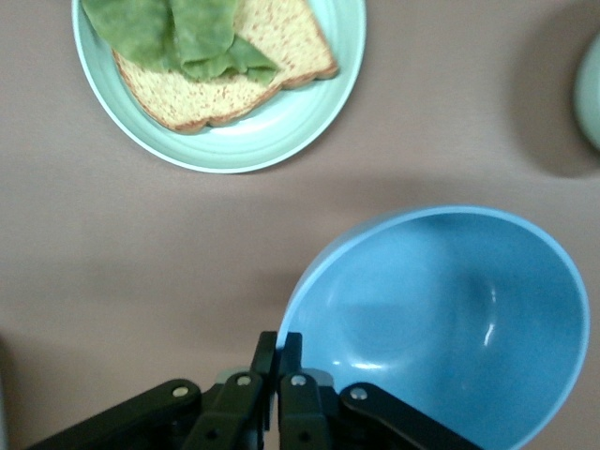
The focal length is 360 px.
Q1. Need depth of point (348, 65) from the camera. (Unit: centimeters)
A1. About 26.0cm.

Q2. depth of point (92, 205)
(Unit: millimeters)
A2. It's 294mm away.

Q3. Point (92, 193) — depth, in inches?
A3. That's 11.5in.

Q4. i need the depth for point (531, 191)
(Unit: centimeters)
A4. Maybe 29.8cm.

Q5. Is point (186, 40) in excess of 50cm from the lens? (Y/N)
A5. N

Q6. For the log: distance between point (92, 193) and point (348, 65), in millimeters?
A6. Estimated: 224mm.

